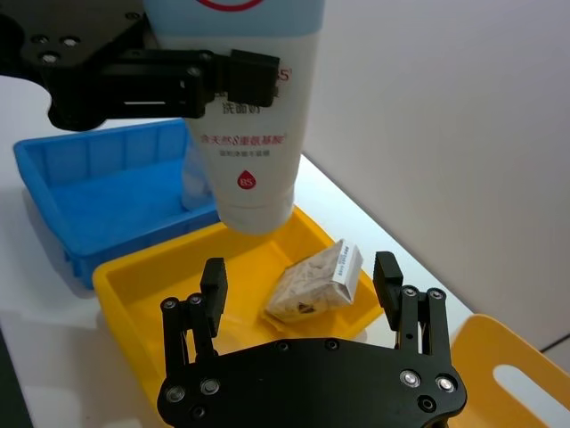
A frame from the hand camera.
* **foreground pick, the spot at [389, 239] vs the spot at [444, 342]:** The spot at [444, 342].
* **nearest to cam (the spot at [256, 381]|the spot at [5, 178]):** The spot at [256, 381].
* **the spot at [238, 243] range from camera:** 42.2 cm.
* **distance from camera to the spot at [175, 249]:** 34.5 cm.
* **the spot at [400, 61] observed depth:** 47.2 cm.
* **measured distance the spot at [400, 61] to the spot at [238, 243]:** 32.6 cm.
